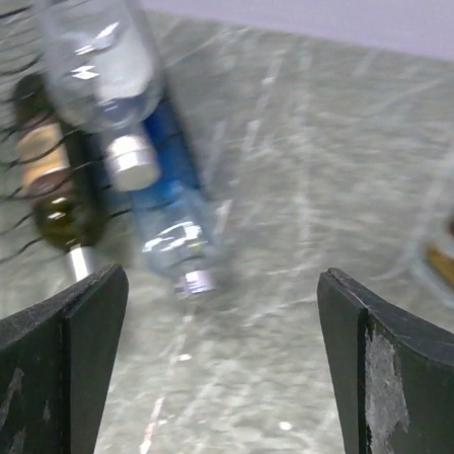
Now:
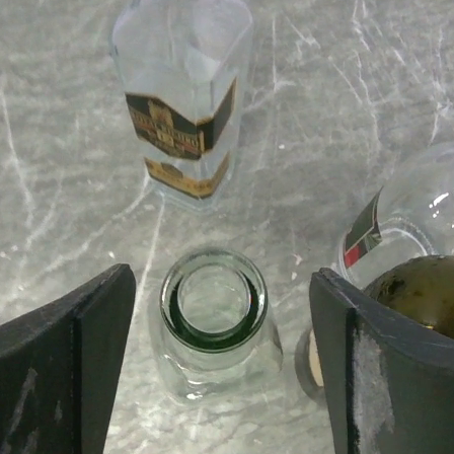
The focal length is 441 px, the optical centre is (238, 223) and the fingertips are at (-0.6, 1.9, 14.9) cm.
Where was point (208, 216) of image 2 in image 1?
[452, 310]
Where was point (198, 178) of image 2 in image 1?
out of view
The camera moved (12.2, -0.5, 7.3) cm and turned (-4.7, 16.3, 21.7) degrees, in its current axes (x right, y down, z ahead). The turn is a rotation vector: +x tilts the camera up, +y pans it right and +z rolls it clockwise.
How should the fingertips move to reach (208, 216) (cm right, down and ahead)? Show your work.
Match in image 1: (452, 310)
Lens distortion: small
With the camera's turn undone = (452, 310) rotated by (4.7, -16.3, -21.7) degrees = (323, 213)
Parallax in x = 323 - 208 = 115 px
Pixels from centre = 323 - 238 = 85 px
Depth = (focal length * move right - pixels from centre * move ahead) / parallax = (441 * 12.2 - 85 * 7.3) / 115 = (5380.2 - 620.5) / 115 = 4759.7 / 115 = 41.4 cm
Right of the camera = (x - centre x) * depth / focal length = (208 - 238) * 41.4 / 441 = -2.8 cm
Down from the camera = (y - centre y) * depth / focal length = (216 - 223) * 41.4 / 441 = -0.7 cm
Offset = (right, down, depth) - fingertips = (-2.8, -0.7, 41.4) - (-0.6, 1.9, 14.9) = (-2.2, -2.6, 26.5) cm
Is that point where the fingertips would close? no
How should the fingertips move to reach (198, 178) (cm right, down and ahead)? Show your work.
Match in image 1: out of view, so can't triangulate
Estimated depth ≈ 33.0 cm
Right of the camera = (x - centre x) * depth / focal length = (198 - 238) * 33.0 / 441 = -3.0 cm
Down from the camera = (y - centre y) * depth / focal length = (178 - 223) * 33.0 / 441 = -3.4 cm
Offset = (right, down, depth) - fingertips = (-3.0, -3.4, 33.0) - (-0.6, 1.9, 14.9) = (-2.4, -5.3, 18.1) cm
Is that point where the fingertips would close? no
